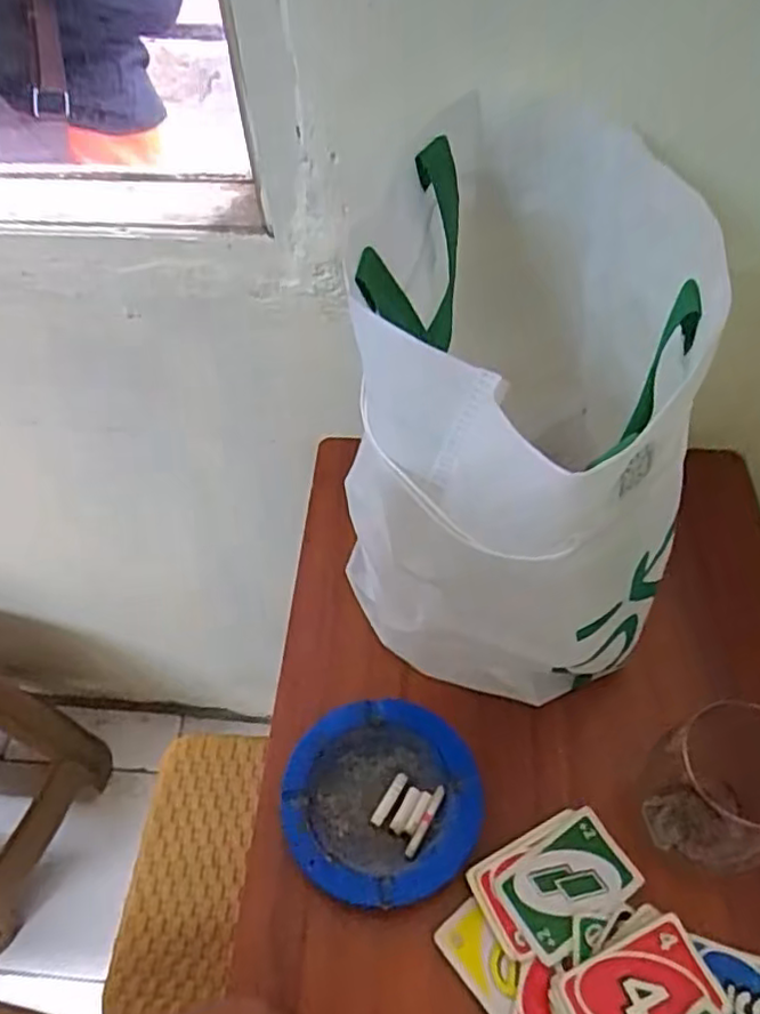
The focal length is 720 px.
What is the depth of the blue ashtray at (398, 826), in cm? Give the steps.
Endpoints: (385, 698), (385, 910)
Physical size ≈ 14.3 cm
Size in pixels = 910 - 698 = 212 px
Distance = focal length · physical size / size in pixels = 720 · 14.3 / 212 = 48.6 cm
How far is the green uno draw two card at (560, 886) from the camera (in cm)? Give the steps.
Endpoints: (518, 927), (617, 845)
Physical size ≈ 8.2 cm
Size in pixels = √((617 - 518)² + (927 - 845)²) = 129 px
Distance = focal length · physical size / size in pixels = 720 · 8.2 / 129 = 45.8 cm
